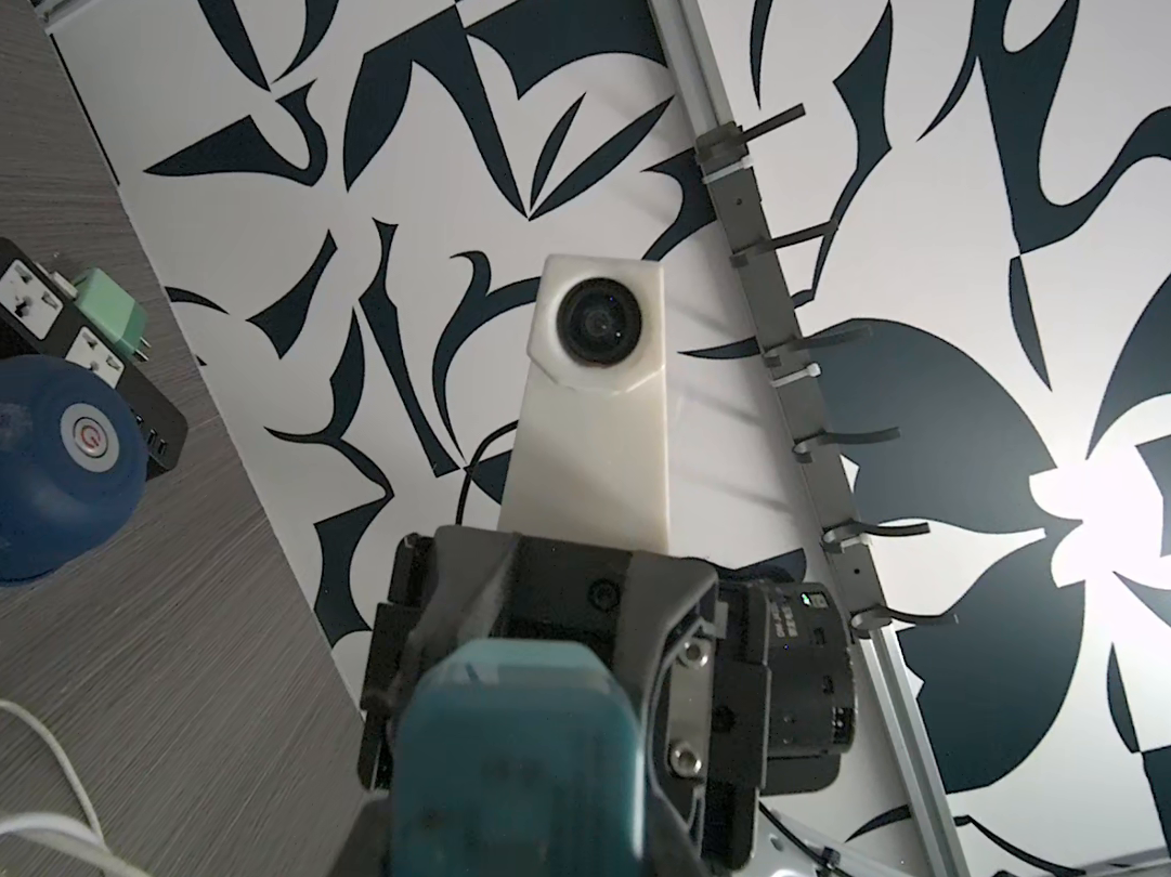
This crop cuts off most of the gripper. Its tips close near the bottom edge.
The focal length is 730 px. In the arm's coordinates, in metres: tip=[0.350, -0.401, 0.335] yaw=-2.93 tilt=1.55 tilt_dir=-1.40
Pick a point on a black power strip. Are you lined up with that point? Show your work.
Black power strip: pixel (49, 331)
Where the gripper would land if it went straight down: left of the image
Offset right in the image: about -0.051 m (measured parallel to the ground, though from here the point appears right of the landing spot)
Offset up in the image: about 0.334 m
Image right, in the arm's axes = (cos(yaw), sin(yaw)) = (cos(-2.93), sin(-2.93)) = (-0.978, -0.210)
Image up, in the arm's axes = (-sin(yaw), cos(yaw)) = (0.210, -0.978)
Move = offset right * image right + offset up * image up = -0.051 * (-0.978, -0.210) + 0.334 * (0.210, -0.978) = (0.120, -0.316) m
New position = tip + move = (0.350, -0.401) + (0.120, -0.316) = (0.470, -0.717) m
Length of the move = sqrt(0.120^2 + (-0.316)^2) = 0.338 m
Lined up (within 0.02 m)? 0.338 >= 0.02, so no
